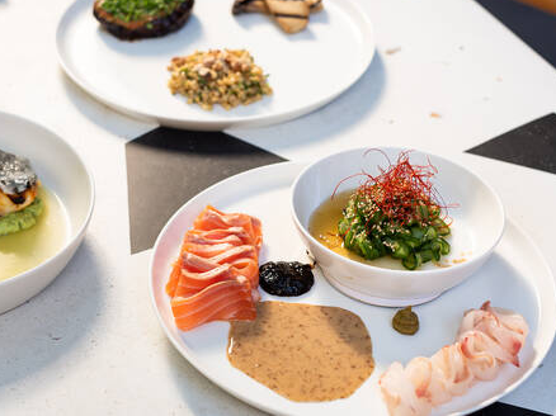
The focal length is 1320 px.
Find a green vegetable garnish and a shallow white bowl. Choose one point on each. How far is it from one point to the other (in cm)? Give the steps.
Green vegetable garnish: pixel (396, 217), depth ≈ 91.0 cm
Shallow white bowl: pixel (390, 274), depth ≈ 86.6 cm
Offset in the image plane ≈ 3.6 cm
Depth offset = 91.0 − 86.6 = 4.4 cm
Total distance = √(offset in the image plane² + depth offset²) = √(3.6² + 4.4²) = 5.7 cm
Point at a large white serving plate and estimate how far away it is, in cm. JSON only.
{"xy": [217, 28], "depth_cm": 123.0}
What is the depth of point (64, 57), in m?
1.153
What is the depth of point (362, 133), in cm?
109.1
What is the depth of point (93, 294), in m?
0.922
